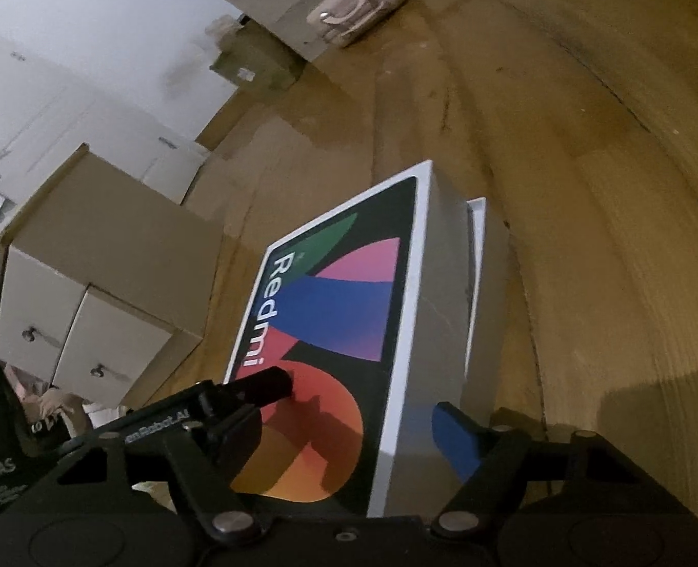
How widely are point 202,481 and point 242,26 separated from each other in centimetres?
126.8

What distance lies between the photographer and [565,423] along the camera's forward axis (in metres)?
0.16

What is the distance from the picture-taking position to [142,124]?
4.736 ft

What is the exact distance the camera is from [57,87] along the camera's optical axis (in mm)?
1131

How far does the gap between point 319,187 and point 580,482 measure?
0.48 m

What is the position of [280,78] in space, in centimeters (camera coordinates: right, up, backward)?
(-21.2, 65.5, -108.0)

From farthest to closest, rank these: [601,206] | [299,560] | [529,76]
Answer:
1. [529,76]
2. [601,206]
3. [299,560]

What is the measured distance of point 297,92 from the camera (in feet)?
3.15

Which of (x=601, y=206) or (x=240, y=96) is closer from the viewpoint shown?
(x=601, y=206)

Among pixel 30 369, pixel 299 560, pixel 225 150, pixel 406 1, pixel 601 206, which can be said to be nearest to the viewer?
pixel 299 560

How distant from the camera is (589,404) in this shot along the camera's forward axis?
0.15 meters

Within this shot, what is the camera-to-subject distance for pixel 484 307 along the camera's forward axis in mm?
197

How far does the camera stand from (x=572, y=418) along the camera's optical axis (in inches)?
6.23

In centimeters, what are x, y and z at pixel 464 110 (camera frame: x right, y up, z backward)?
(11.8, 18.0, -35.4)

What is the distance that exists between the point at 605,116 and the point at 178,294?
60.1cm

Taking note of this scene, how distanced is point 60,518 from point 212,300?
0.59 metres

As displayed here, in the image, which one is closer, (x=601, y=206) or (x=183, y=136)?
(x=601, y=206)

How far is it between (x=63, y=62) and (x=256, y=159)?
1311 mm

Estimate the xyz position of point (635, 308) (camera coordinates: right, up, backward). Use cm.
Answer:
(14.9, -0.9, -15.9)

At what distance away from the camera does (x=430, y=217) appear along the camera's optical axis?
0.18 metres

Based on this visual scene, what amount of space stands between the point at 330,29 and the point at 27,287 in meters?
0.88

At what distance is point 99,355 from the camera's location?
528 mm

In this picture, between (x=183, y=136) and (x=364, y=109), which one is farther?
(x=183, y=136)
